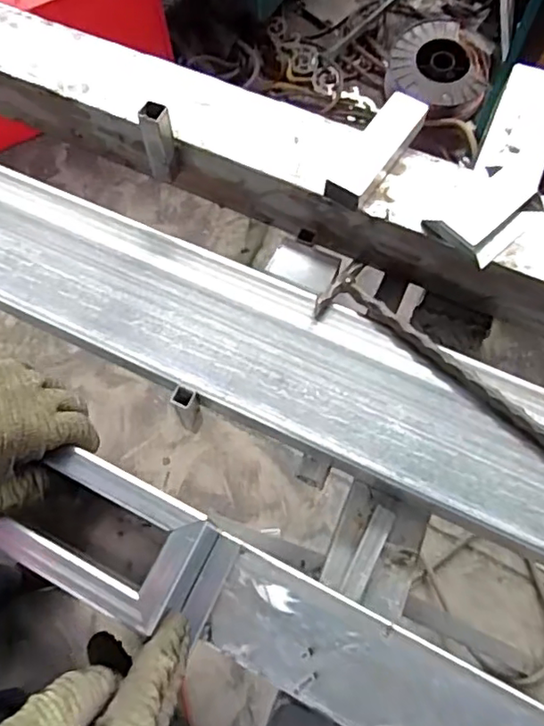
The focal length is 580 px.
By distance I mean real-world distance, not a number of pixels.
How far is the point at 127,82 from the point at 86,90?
0.047 m

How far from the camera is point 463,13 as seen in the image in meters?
1.532

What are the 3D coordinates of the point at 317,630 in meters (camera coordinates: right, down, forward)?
(0.034, 0.204, 0.470)

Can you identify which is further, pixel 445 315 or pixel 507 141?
pixel 507 141

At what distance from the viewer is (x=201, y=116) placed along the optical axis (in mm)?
635

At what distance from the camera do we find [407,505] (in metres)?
0.600

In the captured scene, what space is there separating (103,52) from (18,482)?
519 mm

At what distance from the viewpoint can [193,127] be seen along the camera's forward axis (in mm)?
632

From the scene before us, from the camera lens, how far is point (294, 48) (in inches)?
62.15

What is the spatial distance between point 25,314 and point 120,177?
100.3 cm

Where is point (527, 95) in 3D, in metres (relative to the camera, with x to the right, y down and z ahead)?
(0.324, -0.341, 0.731)

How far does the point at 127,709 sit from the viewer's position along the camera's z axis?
33.8 cm

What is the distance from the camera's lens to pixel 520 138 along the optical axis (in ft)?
2.370

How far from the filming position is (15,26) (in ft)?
2.176

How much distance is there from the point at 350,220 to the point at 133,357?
0.268 meters

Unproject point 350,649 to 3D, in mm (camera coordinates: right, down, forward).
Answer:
(59, 217, 467)

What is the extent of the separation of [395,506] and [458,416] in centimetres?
11.0

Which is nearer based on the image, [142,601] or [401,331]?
[142,601]

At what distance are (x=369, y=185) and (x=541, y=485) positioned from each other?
32.5 cm

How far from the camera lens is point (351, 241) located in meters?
0.640

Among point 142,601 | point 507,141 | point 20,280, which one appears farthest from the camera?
point 507,141

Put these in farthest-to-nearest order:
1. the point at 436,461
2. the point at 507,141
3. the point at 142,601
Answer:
the point at 507,141, the point at 436,461, the point at 142,601
